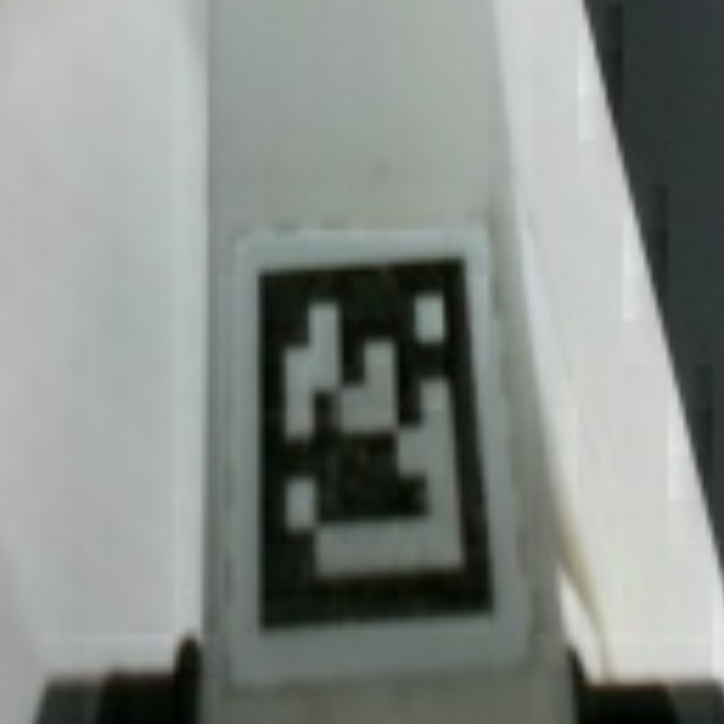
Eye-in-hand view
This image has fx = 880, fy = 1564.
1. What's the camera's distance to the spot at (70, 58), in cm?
It's roughly 20.0 centimetres from the lens.
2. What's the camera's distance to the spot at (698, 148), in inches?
Maybe 8.9 inches.
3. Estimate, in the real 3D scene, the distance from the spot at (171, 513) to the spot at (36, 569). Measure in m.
I get 0.033 metres.
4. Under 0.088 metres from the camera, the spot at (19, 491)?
no
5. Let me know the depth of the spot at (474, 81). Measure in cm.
I'd say 8.6 centimetres.
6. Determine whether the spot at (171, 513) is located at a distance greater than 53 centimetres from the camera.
no
